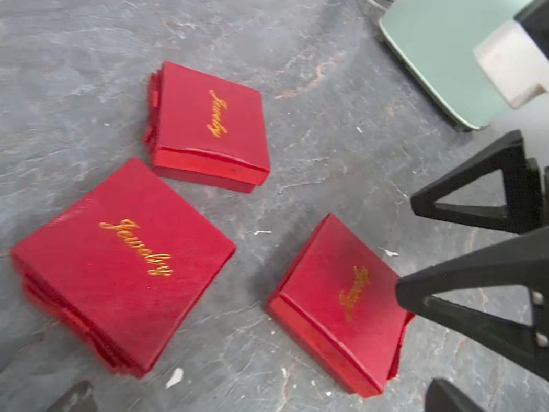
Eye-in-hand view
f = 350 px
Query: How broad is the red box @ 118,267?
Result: ~8.2 centimetres.
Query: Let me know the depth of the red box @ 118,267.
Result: ~18.2 centimetres.
